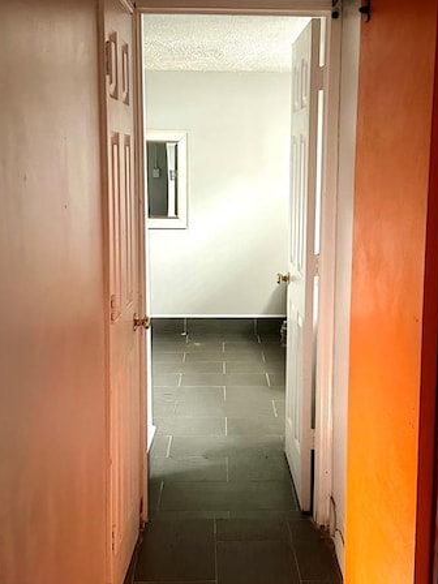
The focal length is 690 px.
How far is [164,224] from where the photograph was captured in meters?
6.25

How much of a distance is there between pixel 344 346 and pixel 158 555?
1.14 metres

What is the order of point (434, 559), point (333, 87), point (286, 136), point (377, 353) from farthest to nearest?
1. point (286, 136)
2. point (333, 87)
3. point (377, 353)
4. point (434, 559)

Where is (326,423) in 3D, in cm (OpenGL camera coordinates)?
(46, -56, -294)

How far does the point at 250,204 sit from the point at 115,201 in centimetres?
390

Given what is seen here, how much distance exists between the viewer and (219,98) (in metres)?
6.02

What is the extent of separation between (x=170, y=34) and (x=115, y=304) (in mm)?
2473

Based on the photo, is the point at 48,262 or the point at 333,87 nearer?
the point at 48,262

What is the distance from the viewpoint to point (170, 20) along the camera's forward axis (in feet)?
12.7

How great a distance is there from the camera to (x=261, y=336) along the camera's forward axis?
6326 mm

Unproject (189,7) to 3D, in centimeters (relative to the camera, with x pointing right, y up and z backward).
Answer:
(-11, 112, -270)

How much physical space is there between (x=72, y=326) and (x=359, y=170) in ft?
3.07

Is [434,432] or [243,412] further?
[243,412]

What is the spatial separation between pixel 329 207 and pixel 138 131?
0.84 metres

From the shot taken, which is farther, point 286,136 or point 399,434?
point 286,136

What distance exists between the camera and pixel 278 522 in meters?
3.09

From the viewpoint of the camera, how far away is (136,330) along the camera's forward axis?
115 inches

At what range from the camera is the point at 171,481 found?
348cm

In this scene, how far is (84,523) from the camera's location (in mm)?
1933

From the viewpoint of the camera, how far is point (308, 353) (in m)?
3.04

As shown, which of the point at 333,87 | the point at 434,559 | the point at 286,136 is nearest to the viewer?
the point at 434,559

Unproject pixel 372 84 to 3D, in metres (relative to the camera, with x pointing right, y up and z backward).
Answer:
(0.42, 0.57, -1.85)

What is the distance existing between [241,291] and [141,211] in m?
3.43
